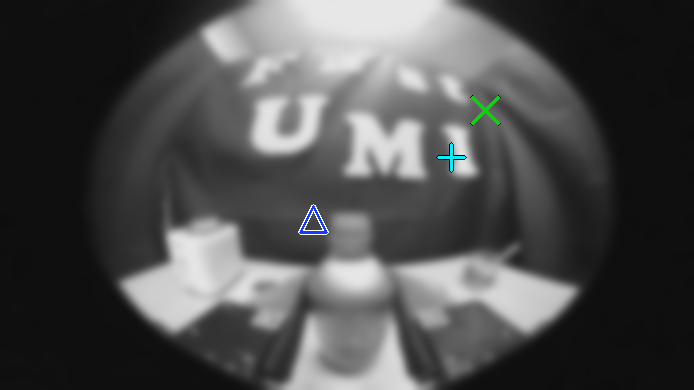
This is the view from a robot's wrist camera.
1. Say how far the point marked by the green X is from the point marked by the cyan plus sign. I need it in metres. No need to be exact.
Around 0.57 meters.
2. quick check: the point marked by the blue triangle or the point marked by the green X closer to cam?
That would be the point marked by the blue triangle.
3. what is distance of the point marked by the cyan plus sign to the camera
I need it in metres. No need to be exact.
0.66 meters from the camera.
